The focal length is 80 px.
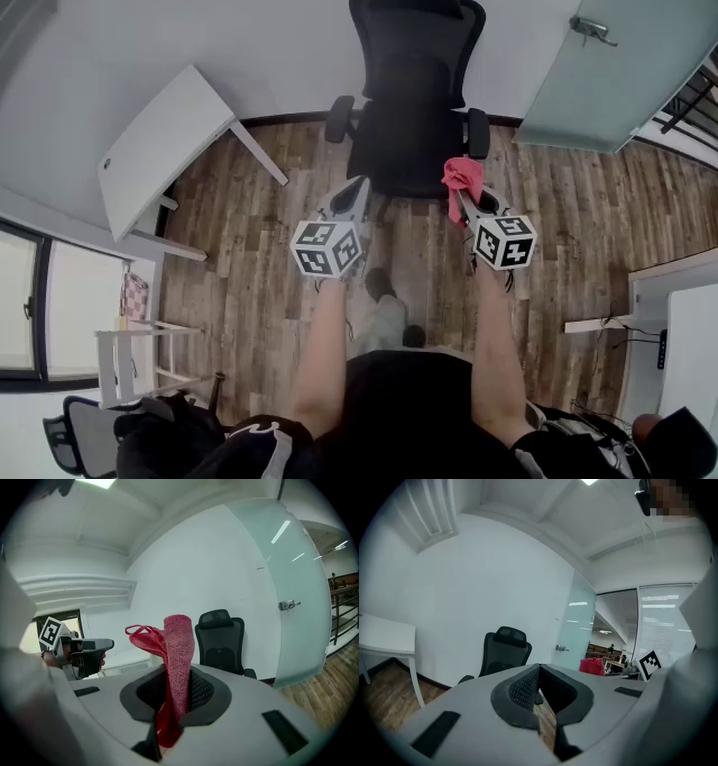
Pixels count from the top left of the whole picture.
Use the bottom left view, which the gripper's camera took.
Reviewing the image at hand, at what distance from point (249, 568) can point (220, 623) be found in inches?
25.92

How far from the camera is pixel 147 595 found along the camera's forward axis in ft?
4.651

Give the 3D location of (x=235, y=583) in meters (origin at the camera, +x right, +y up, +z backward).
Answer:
(0.583, 0.397, -0.749)

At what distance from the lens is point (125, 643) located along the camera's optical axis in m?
1.597

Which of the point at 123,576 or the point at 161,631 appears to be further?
the point at 123,576

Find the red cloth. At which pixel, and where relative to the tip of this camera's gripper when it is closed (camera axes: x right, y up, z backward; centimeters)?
(178, 647), offset (0.6, 2.7, 2.7)

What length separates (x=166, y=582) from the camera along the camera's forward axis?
1178 mm

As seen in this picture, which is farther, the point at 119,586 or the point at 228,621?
the point at 119,586

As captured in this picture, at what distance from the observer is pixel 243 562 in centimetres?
65.2

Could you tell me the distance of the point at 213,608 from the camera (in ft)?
3.004

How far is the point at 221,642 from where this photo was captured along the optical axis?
31.03 inches

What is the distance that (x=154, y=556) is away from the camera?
1217 millimetres

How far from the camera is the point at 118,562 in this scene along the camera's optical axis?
1552 mm

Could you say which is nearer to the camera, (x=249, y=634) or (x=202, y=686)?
(x=202, y=686)

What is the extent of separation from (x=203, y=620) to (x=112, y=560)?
7.895 ft

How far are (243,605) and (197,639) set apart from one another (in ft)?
2.061

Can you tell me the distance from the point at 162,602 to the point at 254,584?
3.925 ft

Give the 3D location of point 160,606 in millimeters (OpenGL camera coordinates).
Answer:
(-296, 227, -1306)
